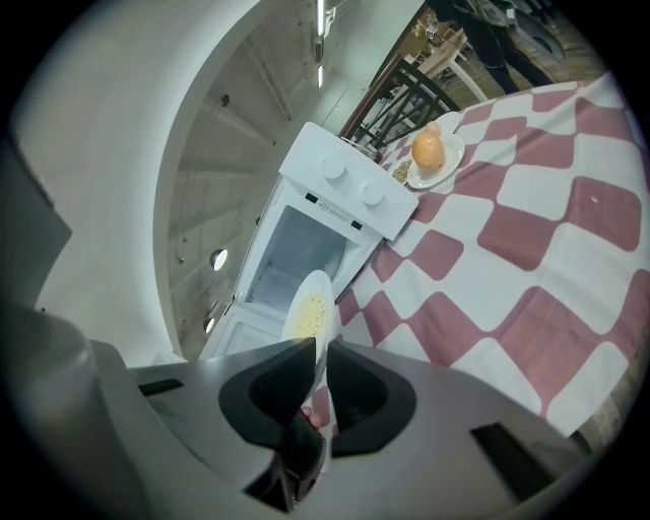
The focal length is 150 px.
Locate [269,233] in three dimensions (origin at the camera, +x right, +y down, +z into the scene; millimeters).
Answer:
(-110, -53, 298)

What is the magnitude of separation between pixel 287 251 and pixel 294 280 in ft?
0.40

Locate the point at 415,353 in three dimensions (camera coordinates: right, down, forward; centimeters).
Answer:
(11.0, 11.4, 15.0)

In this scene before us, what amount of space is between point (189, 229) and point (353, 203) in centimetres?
381.0

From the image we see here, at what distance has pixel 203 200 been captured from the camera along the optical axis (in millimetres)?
2662

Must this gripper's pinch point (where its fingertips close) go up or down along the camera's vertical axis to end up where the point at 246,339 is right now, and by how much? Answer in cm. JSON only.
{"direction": "down", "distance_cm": 13.8}

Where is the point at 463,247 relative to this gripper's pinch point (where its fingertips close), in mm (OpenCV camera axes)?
(181, -68, 45)

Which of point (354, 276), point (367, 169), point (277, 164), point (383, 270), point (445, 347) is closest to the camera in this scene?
point (445, 347)

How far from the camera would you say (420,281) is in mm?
196

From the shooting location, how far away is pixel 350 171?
22.7 centimetres

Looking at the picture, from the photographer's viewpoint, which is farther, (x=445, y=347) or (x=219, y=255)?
(x=219, y=255)

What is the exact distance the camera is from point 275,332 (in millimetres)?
369

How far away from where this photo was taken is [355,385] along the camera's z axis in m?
0.07

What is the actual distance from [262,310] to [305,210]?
0.29 metres

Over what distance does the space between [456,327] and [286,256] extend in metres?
0.56

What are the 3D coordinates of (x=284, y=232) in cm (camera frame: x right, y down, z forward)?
(-14.7, -10.2, 55.9)

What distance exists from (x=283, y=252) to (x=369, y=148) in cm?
61.3

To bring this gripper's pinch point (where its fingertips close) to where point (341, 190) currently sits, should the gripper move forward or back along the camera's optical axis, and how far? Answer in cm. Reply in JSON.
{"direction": "forward", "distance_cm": 13.5}

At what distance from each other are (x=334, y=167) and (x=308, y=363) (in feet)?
0.84

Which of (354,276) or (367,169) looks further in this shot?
(354,276)

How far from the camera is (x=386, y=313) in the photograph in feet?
0.76

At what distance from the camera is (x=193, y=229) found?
2750 mm

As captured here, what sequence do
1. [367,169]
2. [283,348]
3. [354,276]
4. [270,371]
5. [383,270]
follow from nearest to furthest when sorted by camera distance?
[270,371] → [283,348] → [367,169] → [383,270] → [354,276]

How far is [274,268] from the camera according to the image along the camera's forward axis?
1.957ft

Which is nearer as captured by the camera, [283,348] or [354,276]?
[283,348]

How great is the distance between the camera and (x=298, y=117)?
3.51 metres

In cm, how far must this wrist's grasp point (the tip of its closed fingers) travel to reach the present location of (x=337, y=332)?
26.0
